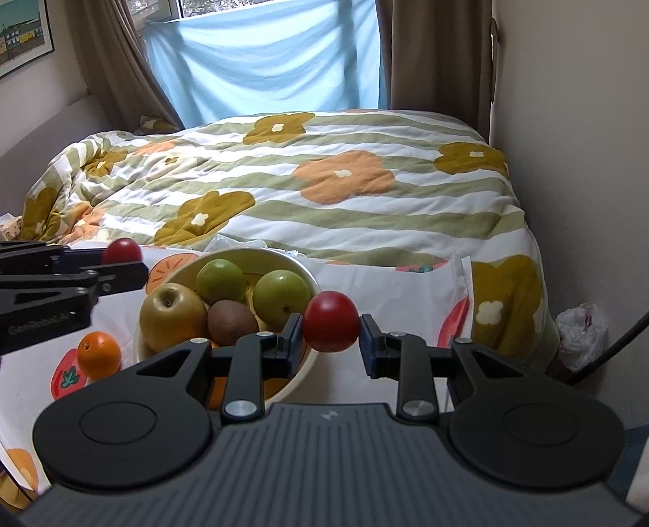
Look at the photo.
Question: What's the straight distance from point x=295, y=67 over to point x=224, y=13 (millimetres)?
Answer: 515

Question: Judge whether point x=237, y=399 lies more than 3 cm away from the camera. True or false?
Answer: true

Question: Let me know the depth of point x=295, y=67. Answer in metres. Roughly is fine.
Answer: 1.34

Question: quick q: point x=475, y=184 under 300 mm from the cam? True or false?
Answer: false

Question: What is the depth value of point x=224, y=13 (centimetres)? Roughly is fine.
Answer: 114

